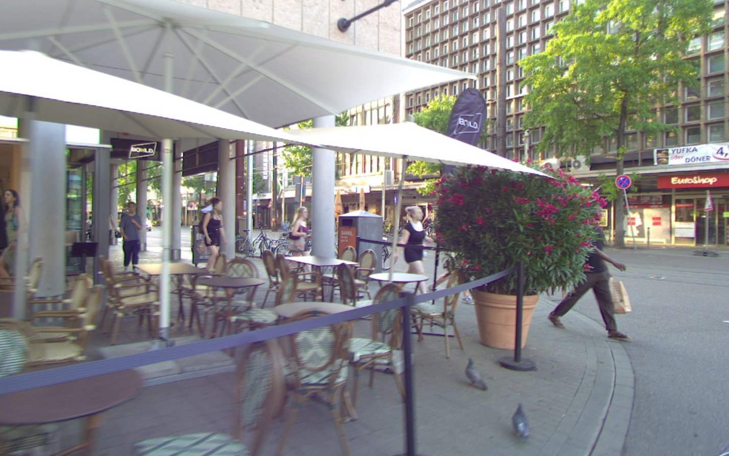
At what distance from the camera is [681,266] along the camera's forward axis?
1643cm

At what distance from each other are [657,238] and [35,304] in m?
28.8

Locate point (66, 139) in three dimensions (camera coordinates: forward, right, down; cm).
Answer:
(1345, -834, -238)

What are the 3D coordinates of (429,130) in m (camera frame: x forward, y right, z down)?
(4.29, 0.53, -0.79)

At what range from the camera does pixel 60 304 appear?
7156 millimetres

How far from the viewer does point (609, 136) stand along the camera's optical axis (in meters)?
28.9

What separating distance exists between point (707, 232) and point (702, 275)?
17435 millimetres

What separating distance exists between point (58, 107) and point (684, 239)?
2860 cm

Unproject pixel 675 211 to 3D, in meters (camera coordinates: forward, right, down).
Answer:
(27.16, 15.53, -0.83)

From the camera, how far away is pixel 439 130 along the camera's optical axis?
4356 mm

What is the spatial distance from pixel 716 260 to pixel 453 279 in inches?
662

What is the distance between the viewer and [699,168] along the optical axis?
25.1 meters

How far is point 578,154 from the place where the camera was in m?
29.2

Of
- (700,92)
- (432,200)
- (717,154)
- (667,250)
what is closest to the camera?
(432,200)

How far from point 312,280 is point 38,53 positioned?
16.6 ft

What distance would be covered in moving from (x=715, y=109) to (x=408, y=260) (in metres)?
23.6

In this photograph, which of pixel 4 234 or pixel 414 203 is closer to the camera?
pixel 4 234

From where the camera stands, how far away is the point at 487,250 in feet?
17.8

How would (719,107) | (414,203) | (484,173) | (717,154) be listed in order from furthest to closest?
(484,173), (719,107), (717,154), (414,203)

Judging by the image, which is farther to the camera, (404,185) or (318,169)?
(318,169)

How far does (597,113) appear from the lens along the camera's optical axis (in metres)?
24.7

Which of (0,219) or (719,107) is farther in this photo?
(719,107)

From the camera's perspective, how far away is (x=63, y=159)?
622 cm
